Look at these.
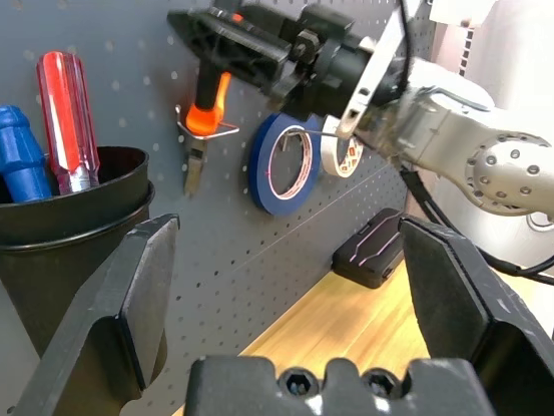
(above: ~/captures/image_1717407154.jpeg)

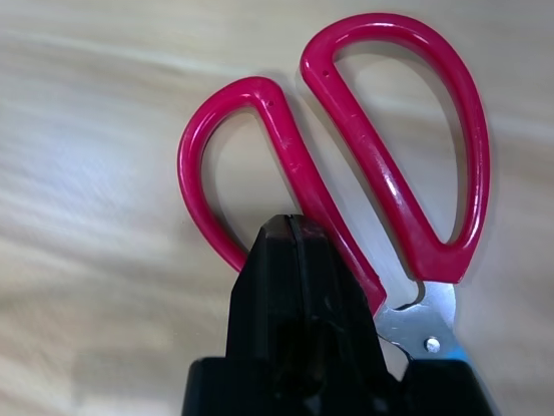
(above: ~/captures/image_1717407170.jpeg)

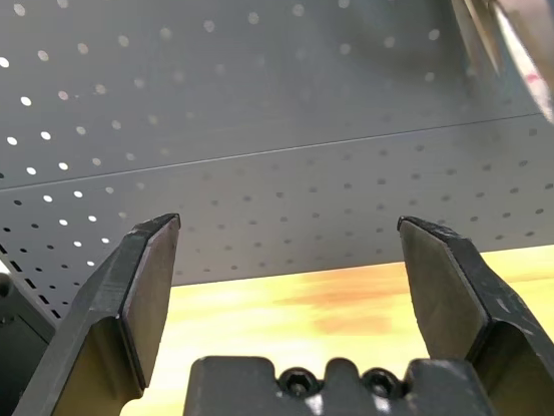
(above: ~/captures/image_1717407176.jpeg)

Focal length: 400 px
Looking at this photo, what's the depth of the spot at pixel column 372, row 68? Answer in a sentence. Seen from the camera, the spot at pixel column 372, row 68 lies at a depth of 22.5cm.
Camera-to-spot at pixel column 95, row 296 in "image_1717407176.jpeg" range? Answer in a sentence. In camera coordinates, the spot at pixel column 95, row 296 in "image_1717407176.jpeg" has a depth of 8.0cm.
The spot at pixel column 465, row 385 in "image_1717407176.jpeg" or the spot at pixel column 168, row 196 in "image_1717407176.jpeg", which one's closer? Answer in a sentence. The spot at pixel column 168, row 196 in "image_1717407176.jpeg" and the spot at pixel column 465, row 385 in "image_1717407176.jpeg" differ in depth, and the closer of them is the spot at pixel column 465, row 385 in "image_1717407176.jpeg".
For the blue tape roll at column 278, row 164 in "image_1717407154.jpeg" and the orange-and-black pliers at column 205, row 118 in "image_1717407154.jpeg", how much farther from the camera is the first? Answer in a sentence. Relative to the camera, the blue tape roll at column 278, row 164 in "image_1717407154.jpeg" is deeper than the orange-and-black pliers at column 205, row 118 in "image_1717407154.jpeg" by 14.2cm.
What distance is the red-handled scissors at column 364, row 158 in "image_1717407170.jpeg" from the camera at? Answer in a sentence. From where the picture was taken, the red-handled scissors at column 364, row 158 in "image_1717407170.jpeg" is about 11.5cm away.
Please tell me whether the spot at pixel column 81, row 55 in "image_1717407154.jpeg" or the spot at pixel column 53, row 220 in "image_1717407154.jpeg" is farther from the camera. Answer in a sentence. Checking the spot at pixel column 81, row 55 in "image_1717407154.jpeg" against the spot at pixel column 53, row 220 in "image_1717407154.jpeg", the farther from the camera turns out to be the spot at pixel column 81, row 55 in "image_1717407154.jpeg".
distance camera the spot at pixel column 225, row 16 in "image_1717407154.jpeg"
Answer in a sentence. From the look of it, the spot at pixel column 225, row 16 in "image_1717407154.jpeg" is 23.5cm from the camera.
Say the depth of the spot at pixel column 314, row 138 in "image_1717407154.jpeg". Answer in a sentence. The spot at pixel column 314, row 138 in "image_1717407154.jpeg" lies at roughly 45.1cm from the camera.
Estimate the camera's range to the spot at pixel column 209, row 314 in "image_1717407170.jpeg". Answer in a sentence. From where the picture was taken, the spot at pixel column 209, row 314 in "image_1717407170.jpeg" is about 11.9cm away.
